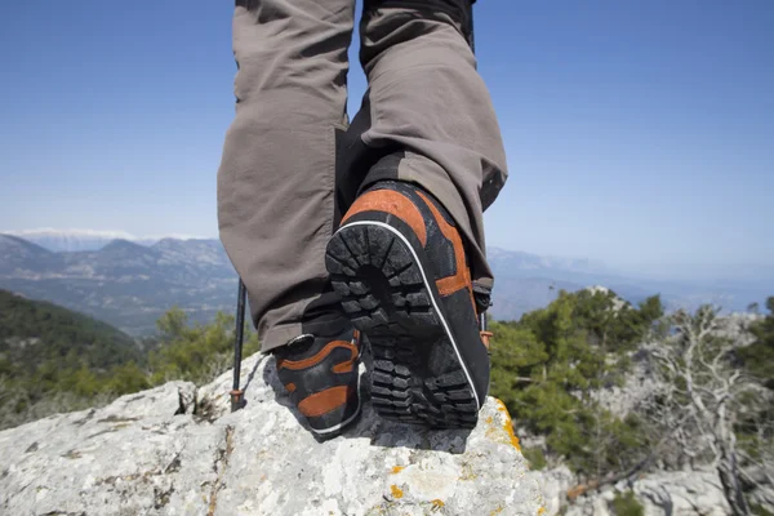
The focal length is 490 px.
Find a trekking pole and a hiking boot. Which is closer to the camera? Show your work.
Trekking pole: at (238, 348), depth ≈ 79.4 cm
Hiking boot: at (413, 305), depth ≈ 48.4 cm
Depths: 48.4 < 79.4
Closer: hiking boot
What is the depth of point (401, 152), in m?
0.533
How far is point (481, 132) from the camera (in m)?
0.588
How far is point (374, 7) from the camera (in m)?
0.641
